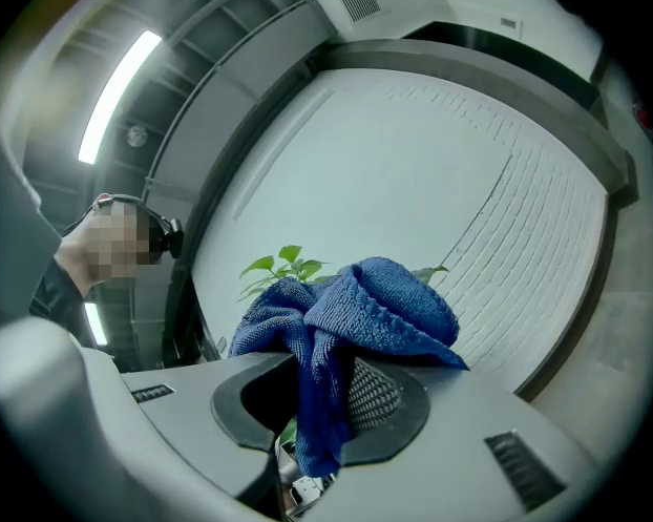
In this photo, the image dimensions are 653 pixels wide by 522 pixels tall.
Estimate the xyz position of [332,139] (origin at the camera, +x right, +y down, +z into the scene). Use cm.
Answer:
(4.9, -100.6, 113.0)

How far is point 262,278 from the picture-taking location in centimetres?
129.1

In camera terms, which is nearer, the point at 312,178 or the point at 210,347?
the point at 312,178

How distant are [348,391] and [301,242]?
1.096 m

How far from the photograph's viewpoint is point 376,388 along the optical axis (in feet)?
0.202

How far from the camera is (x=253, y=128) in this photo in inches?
62.74

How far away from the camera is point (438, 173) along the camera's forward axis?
0.748 meters

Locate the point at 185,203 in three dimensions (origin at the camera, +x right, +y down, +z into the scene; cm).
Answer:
(-161.0, -66.7, 140.5)

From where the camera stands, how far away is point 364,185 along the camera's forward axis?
0.957 m

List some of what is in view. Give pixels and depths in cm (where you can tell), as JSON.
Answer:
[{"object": "cloth", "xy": [351, 310], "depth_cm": 7.9}, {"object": "plant", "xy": [288, 266]}]

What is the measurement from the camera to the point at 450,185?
0.712 meters

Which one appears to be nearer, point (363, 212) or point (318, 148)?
point (363, 212)

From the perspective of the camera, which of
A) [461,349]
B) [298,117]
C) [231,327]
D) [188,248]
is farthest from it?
[188,248]

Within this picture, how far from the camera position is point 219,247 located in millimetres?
1755

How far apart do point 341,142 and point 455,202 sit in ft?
3.034

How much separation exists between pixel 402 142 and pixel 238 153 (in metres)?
1.970

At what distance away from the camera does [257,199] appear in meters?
1.470

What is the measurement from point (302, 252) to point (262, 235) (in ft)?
1.621
